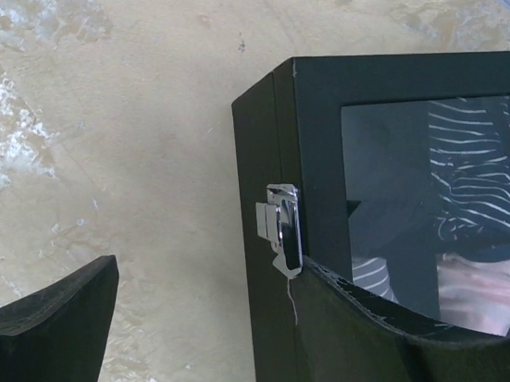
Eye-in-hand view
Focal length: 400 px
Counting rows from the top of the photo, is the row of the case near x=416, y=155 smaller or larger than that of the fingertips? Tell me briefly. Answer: The row number is smaller for the case near x=416, y=155.
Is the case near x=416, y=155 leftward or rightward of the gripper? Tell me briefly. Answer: Measured against the claw, the case near x=416, y=155 lies right.
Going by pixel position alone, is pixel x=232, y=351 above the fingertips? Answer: No.
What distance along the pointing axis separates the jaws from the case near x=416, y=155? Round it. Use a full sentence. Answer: Moving straight along its axis, the tool tip reaches the level of the case near x=416, y=155 after 6cm.
